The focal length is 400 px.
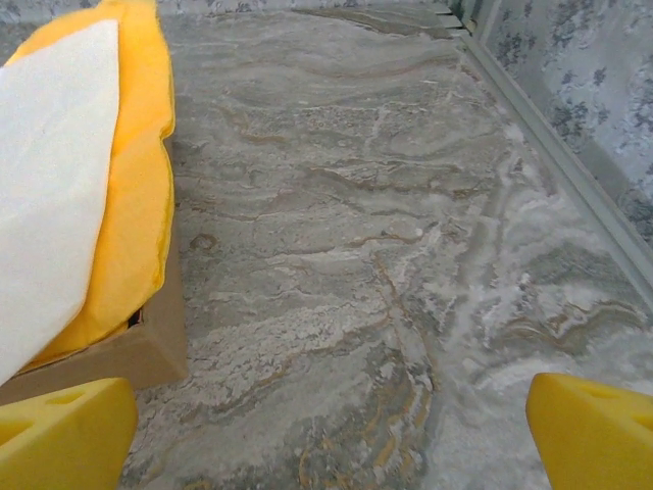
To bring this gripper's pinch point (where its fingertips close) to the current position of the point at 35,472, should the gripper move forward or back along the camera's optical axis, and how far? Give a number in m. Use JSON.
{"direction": "back", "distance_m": 0.029}

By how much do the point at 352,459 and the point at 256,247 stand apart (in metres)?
0.117

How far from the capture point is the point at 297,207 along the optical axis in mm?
241

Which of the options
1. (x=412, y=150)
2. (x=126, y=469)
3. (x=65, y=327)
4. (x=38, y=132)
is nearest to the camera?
(x=65, y=327)

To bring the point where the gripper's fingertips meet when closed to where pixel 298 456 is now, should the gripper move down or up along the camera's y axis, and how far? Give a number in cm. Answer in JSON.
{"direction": "down", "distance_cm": 5.2}

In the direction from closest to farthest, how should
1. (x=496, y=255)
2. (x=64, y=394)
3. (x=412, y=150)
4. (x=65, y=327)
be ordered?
(x=64, y=394), (x=65, y=327), (x=496, y=255), (x=412, y=150)

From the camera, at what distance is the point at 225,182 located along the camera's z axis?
0.250 meters

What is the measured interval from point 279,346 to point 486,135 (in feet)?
0.702

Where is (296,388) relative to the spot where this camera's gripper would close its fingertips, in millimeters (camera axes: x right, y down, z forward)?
(-15, 29, 86)

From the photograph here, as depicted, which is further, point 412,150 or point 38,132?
point 412,150

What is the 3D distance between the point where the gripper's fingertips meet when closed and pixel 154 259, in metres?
0.086

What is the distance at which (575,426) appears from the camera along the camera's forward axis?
0.077m

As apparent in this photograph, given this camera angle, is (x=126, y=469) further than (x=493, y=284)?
No

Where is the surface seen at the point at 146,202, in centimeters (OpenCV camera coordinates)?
(-7.3, -1.7, 15.9)

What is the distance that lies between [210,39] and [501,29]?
305 mm

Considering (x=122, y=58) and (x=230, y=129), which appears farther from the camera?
(x=230, y=129)

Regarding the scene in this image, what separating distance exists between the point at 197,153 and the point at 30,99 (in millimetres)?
91

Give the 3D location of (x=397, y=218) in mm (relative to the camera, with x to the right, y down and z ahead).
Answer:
(42, -16, 240)

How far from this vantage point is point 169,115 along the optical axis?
18.5 centimetres

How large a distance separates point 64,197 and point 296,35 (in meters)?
0.265

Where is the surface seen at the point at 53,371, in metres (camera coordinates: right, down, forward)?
(-0.095, 0.043, 0.136)

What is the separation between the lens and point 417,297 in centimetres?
21.0

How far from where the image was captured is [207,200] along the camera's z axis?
24.0 centimetres

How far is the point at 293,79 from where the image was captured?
12.52 inches

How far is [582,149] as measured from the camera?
1.132 feet

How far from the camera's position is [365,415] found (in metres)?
0.175
